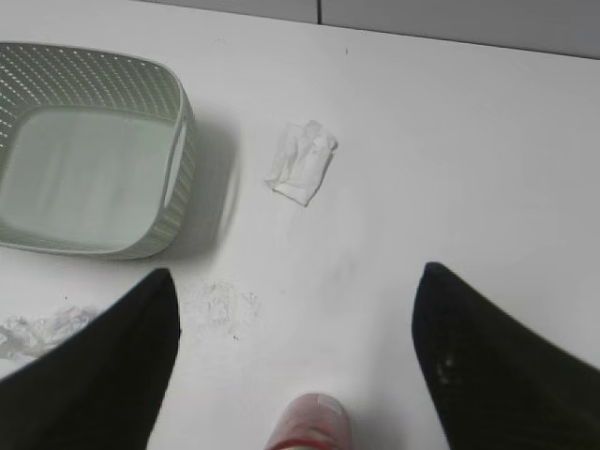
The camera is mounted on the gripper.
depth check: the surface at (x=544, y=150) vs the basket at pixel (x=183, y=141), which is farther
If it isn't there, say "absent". The surface at (x=544, y=150), by depth.
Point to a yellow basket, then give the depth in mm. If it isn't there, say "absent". absent
